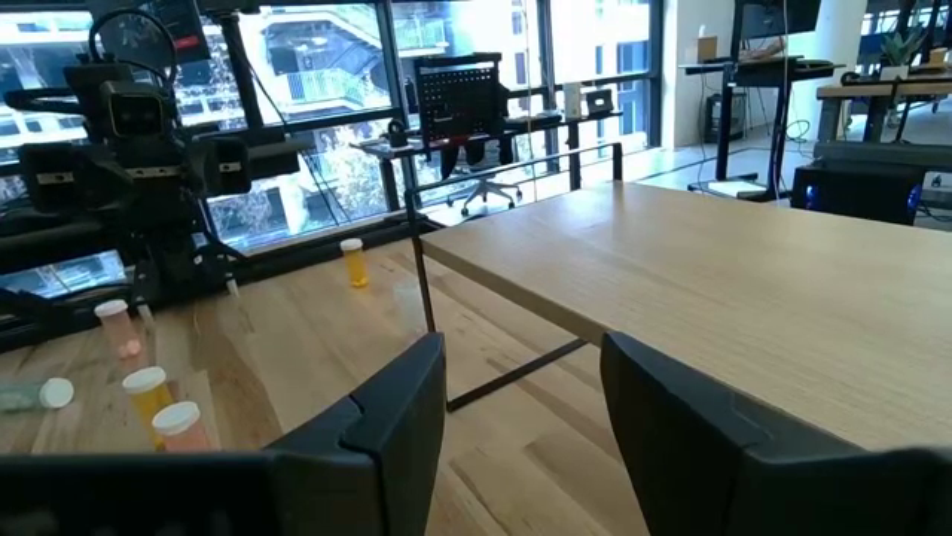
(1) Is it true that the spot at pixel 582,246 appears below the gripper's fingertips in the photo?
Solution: No.
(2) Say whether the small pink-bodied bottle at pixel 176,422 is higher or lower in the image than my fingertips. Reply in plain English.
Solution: The small pink-bodied bottle at pixel 176,422 is lower in the image.
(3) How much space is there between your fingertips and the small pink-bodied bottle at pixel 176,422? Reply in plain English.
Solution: Around 29.5 centimetres to the small pink-bodied bottle at pixel 176,422.
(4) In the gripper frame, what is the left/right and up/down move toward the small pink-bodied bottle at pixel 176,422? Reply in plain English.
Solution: The alignment correction needed for the small pink-bodied bottle at pixel 176,422 in the gripper frame is 20.8 centimetres to the left and 14.3 centimetres down.
